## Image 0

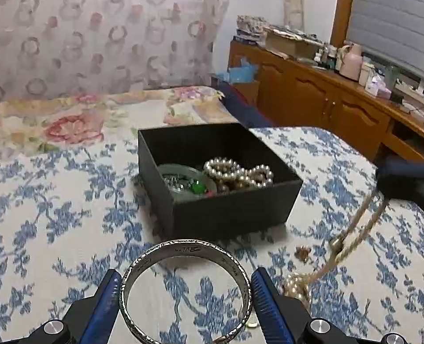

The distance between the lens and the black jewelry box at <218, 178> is thirty centimetres.
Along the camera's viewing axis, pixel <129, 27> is one hundred seventy-six centimetres out.
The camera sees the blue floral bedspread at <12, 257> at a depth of nineteen centimetres.
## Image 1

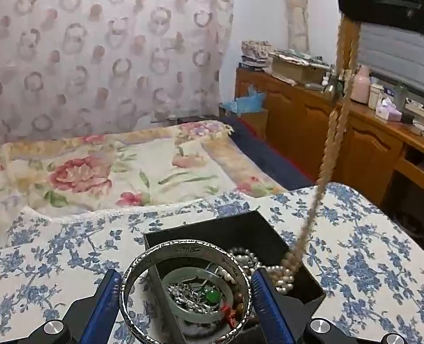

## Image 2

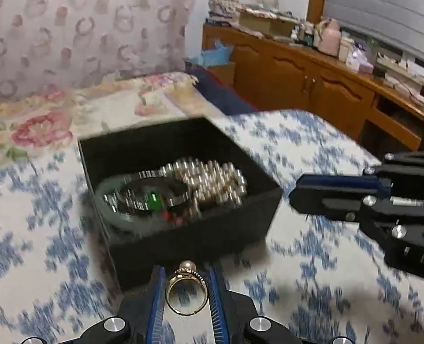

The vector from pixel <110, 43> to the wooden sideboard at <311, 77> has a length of one hundred forty-one centimetres.
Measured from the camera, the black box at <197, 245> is eighteen centimetres away.
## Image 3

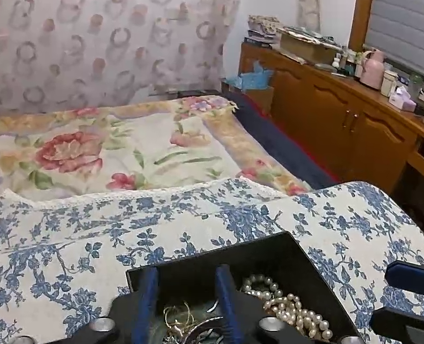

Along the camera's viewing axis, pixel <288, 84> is one hundred seventy-one centimetres out.
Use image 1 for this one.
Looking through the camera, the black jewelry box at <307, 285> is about twenty-two centimetres away.
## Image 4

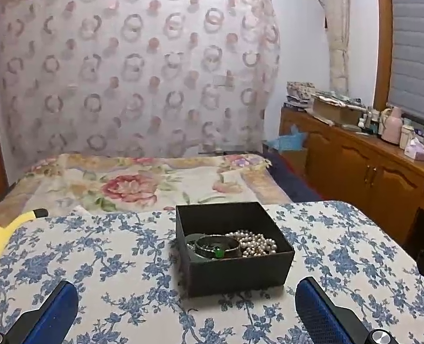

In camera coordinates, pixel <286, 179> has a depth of one hundred thirty-eight centimetres.
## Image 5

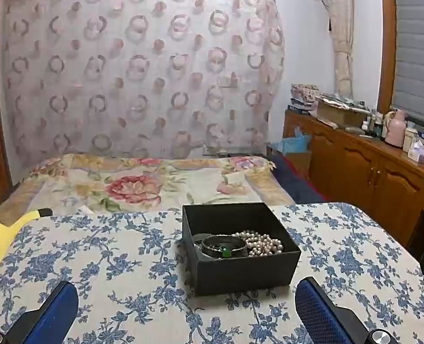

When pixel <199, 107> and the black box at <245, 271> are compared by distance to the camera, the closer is the black box at <245, 271>.
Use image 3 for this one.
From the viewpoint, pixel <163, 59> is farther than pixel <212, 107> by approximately fifty-eight centimetres.
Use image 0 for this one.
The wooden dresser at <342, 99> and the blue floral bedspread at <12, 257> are one hundred sixty-one centimetres apart.
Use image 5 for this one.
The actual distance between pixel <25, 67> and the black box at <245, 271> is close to two hundred twenty-three centimetres.
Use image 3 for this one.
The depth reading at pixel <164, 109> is one hundred twenty-two centimetres.
